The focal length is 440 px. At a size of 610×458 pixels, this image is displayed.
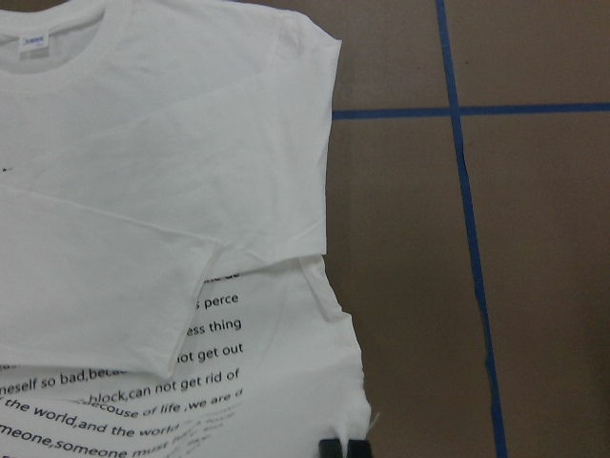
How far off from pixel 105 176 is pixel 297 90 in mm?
211

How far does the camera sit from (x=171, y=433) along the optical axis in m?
0.376

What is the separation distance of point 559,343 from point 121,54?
52.8 centimetres

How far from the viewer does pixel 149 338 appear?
0.400 m

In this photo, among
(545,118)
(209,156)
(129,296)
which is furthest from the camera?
(545,118)

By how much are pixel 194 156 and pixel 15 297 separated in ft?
0.686

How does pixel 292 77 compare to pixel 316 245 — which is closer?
pixel 316 245

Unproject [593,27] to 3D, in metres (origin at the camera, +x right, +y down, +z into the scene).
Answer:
(0.330, -0.230, 0.503)

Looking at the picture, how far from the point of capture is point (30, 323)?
39.8 cm

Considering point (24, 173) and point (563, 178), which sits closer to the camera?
point (24, 173)

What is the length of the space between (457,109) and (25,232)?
45.0 cm

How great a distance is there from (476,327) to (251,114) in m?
0.305

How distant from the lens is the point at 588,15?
0.506 m

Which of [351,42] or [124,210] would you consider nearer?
[124,210]

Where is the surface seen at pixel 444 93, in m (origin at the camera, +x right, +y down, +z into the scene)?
(0.149, -0.144, 0.475)

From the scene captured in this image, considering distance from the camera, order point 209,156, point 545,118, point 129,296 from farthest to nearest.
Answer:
point 545,118 > point 209,156 > point 129,296

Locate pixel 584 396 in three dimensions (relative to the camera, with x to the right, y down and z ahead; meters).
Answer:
(0.261, 0.158, 0.411)

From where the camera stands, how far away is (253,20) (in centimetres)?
48.2

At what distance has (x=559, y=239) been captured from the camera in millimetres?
445

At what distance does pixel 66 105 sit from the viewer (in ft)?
1.463

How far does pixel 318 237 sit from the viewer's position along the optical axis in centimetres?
43.0

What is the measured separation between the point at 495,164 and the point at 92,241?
0.409 m

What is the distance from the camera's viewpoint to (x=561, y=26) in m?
0.501
